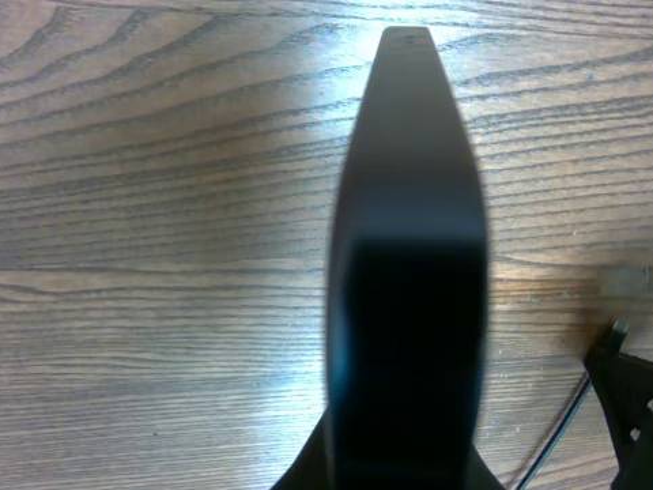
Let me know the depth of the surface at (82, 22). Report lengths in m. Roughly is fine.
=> 0.20 metres.
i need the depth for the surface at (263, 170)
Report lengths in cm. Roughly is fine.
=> I'd say 23 centimetres.
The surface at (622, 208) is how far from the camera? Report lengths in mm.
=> 250 millimetres.
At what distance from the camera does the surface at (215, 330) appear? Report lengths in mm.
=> Around 257 millimetres.
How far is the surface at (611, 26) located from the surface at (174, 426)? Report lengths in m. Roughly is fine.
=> The distance is about 0.33 metres.
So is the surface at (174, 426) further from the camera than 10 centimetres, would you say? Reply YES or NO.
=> YES
